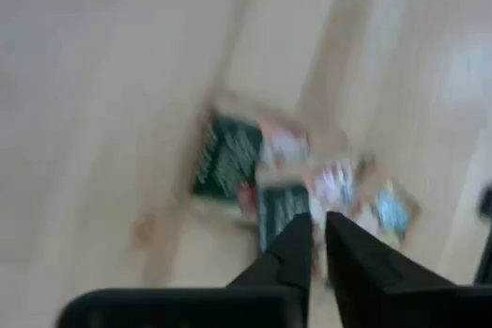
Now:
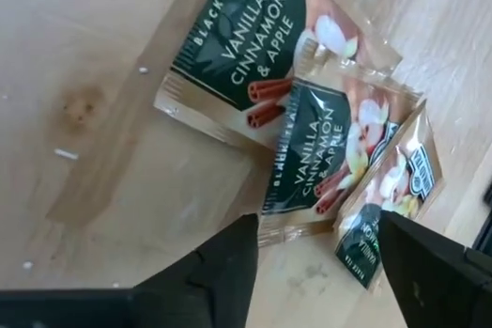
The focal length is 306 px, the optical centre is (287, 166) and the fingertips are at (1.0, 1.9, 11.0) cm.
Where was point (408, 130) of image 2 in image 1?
[368, 184]
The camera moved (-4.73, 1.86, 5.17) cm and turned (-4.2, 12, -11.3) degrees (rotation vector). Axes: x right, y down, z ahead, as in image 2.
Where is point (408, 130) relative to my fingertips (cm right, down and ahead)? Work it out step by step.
In image 1: (368, 184)
Lens distortion: small
Corrected for the turn = (368, 184) rotated by (4.2, -12, 11.3) degrees = (300, 170)
Shift in x = 300 − 408 = -108 px
Pixels from centre = 300 − 287 = 13 px
Depth = (focal length × move right − pixels from centre × move ahead) ÷ shift = (306 × (-4.73) − 13 × 5.17) ÷ (-108) = (-1447.38 − 67.21) ÷ (-108) = -1514.59 ÷ (-108) = 14.0 cm
Right of the camera = (x − centre x) × depth ÷ focal length = (408 − 287) × 14.0 ÷ 306 = 5.5 cm
Down from the camera = (y − centre y) × depth ÷ focal length = (130 − 166) × 14.0 ÷ 306 = -1.6 cm
From the fingertips = (right, down, depth) − fingertips = (5.5, -1.6, 14.0) − (1.0, 1.9, 11.0) = (4.5, -3.5, 3.0) cm
Between the fingers? no
